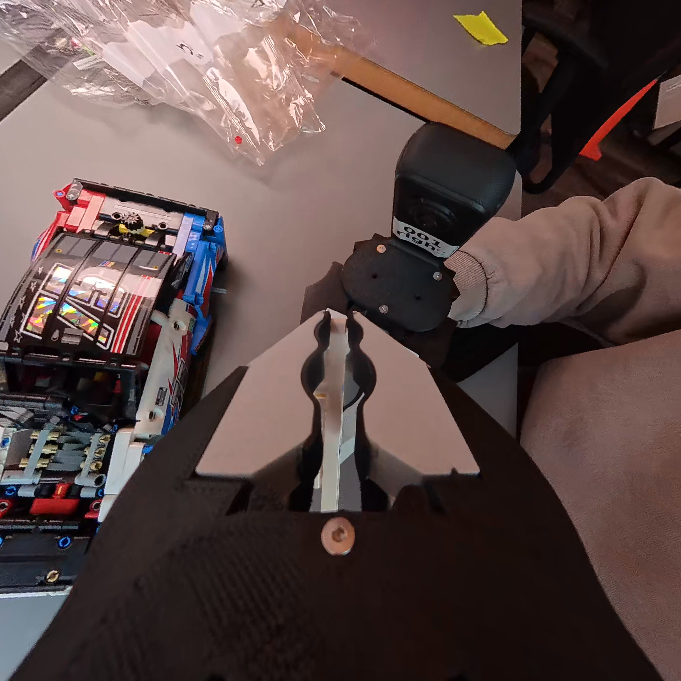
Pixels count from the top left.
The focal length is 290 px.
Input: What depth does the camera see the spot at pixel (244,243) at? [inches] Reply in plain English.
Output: Relative to the camera, the spot at pixel (244,243) sits at a depth of 11.7 inches.
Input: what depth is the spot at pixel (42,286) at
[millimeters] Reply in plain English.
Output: The range from the camera to the spot at pixel (42,286) is 173 millimeters.
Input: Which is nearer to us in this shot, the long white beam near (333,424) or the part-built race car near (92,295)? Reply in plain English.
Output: From the camera's viewpoint, the closer of the long white beam near (333,424) and the part-built race car near (92,295) is the long white beam.
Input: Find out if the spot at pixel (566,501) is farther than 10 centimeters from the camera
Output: Yes
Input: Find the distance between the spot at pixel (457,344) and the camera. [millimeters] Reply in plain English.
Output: The distance from the camera to the spot at pixel (457,344) is 298 millimeters.
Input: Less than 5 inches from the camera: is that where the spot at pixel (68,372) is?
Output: No
